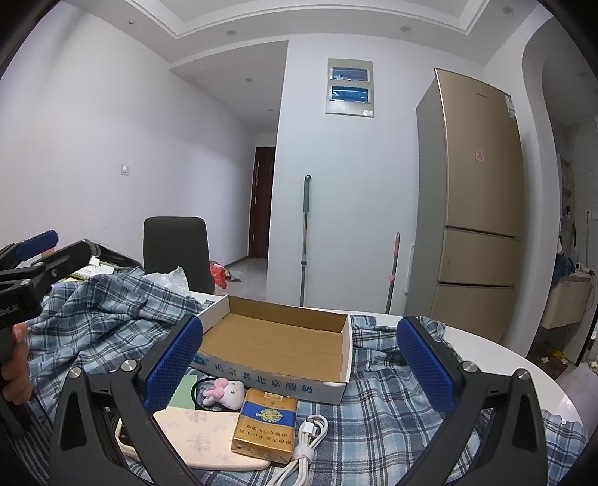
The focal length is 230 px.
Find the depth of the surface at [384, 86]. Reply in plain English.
About 4.0 ft.
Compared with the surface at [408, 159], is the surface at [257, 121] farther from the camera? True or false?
true
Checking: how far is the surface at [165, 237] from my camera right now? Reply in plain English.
It's 3.3 ft away.
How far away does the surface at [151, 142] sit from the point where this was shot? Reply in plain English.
Roughly 5.5 ft from the viewpoint.
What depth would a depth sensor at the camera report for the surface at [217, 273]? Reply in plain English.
That's 8.2 ft.
